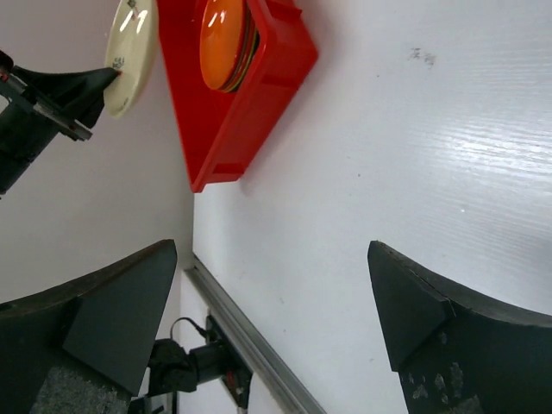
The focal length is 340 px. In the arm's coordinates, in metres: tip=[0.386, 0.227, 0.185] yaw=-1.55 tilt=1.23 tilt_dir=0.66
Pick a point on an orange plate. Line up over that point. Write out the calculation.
Orange plate: at (222, 28)
Spot straight below the gripper: (478, 231)
Offset right in the image ≈ -0.307 m
Offset up in the image ≈ 0.254 m
Image right, in the arm's axes = (cos(yaw), sin(yaw)) = (cos(-1.55), sin(-1.55)) = (0.021, -1.000)
Image up, in the arm's axes = (-sin(yaw), cos(yaw)) = (1.000, 0.021)
Move = offset right * image right + offset up * image up = -0.307 * (0.021, -1.000) + 0.254 * (1.000, 0.021) = (0.248, 0.312) m
Target = tip + move = (0.386, 0.227) + (0.248, 0.312) = (0.634, 0.539) m
Length of the move = sqrt(0.248^2 + 0.312^2) = 0.399 m
Already lined up (within 0.02 m)? 0.399 >= 0.02, so no
